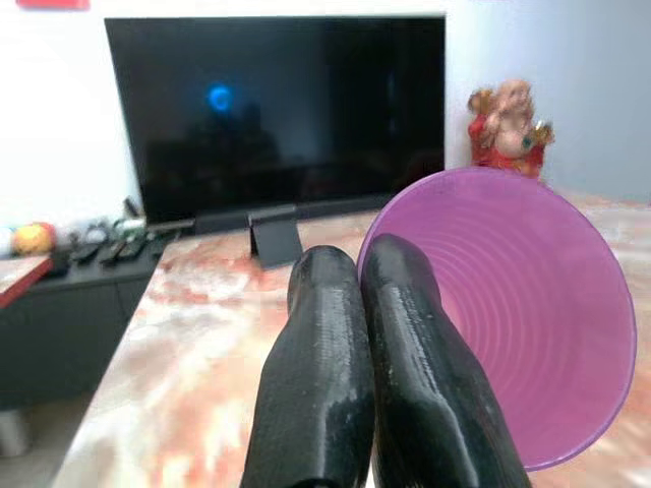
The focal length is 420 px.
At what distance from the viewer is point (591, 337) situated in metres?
0.108

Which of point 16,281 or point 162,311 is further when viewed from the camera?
point 16,281

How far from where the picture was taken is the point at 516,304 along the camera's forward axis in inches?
5.27

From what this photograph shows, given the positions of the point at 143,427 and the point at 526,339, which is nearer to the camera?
the point at 526,339

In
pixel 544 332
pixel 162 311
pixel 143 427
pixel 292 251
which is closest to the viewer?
pixel 544 332

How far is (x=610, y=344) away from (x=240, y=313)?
0.420 metres

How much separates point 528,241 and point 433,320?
75 mm

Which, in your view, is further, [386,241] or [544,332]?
[544,332]

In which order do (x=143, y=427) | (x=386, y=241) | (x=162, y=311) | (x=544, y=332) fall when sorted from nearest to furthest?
(x=386, y=241) → (x=544, y=332) → (x=143, y=427) → (x=162, y=311)

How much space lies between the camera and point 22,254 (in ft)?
4.278

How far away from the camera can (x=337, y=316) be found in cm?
6.9

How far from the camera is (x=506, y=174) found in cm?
11.3

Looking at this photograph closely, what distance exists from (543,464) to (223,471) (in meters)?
0.230

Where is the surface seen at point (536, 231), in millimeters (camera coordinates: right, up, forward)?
(62, 3, 122)

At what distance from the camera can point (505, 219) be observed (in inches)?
4.94

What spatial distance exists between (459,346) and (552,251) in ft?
0.242

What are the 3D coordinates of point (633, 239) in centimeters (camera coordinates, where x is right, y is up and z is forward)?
(45.8, 0.5, 60.9)

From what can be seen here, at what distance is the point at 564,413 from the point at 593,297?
0.032 metres

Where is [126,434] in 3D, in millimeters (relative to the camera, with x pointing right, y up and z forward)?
(-151, -144, 303)

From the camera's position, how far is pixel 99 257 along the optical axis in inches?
47.89

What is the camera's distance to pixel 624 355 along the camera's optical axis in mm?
98

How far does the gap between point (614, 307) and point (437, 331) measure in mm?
69

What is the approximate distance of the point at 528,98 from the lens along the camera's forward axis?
150.0 centimetres
